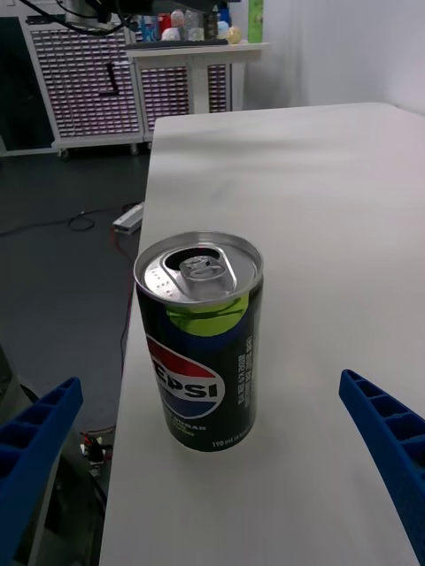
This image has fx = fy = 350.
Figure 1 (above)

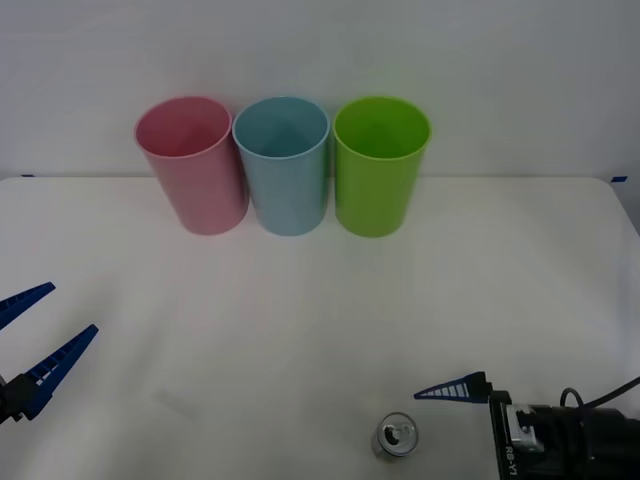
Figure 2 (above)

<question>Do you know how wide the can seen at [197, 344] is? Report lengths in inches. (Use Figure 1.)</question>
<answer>Something like 2 inches.</answer>
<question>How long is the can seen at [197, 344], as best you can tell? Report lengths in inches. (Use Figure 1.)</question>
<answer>Roughly 4 inches at its longest.</answer>
